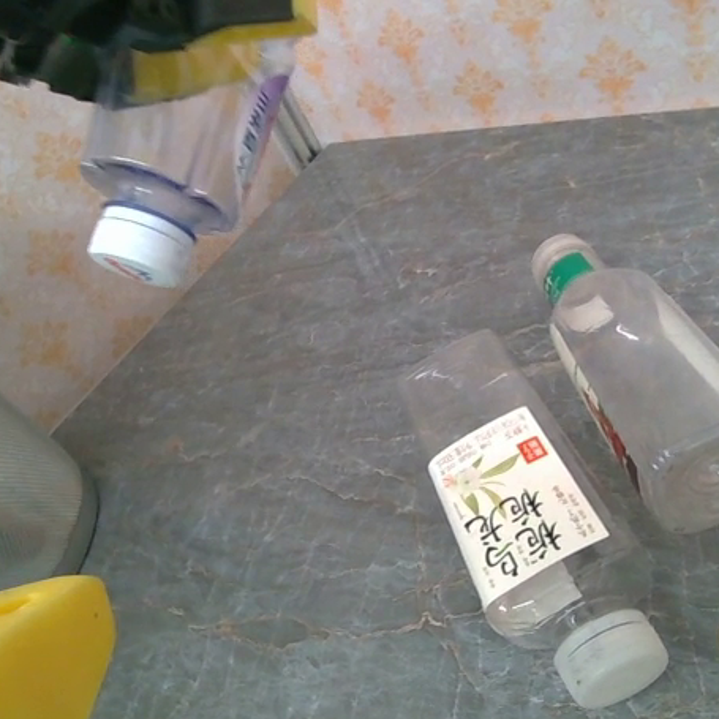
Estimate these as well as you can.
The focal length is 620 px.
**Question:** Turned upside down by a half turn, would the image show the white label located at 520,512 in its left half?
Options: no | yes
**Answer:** yes

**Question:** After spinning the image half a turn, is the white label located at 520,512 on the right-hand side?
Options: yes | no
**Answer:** no

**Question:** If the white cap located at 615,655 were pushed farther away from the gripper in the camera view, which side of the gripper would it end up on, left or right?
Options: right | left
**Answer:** right

